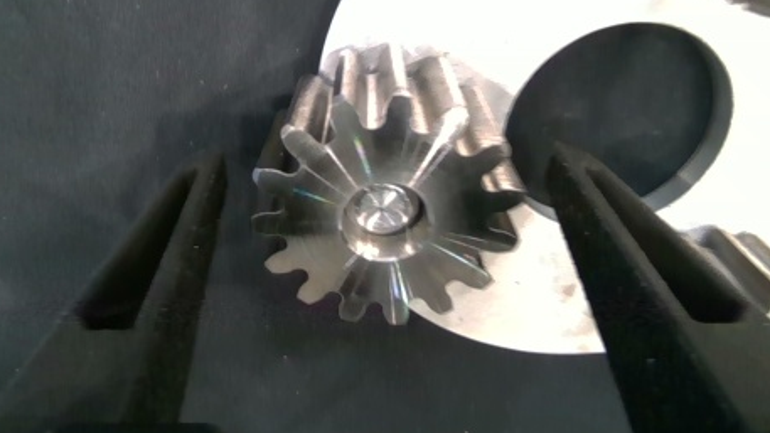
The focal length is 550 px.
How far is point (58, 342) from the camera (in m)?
0.076
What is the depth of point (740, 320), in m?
0.078
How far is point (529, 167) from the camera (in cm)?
13.6
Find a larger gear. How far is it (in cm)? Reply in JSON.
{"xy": [401, 191], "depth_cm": 10.4}
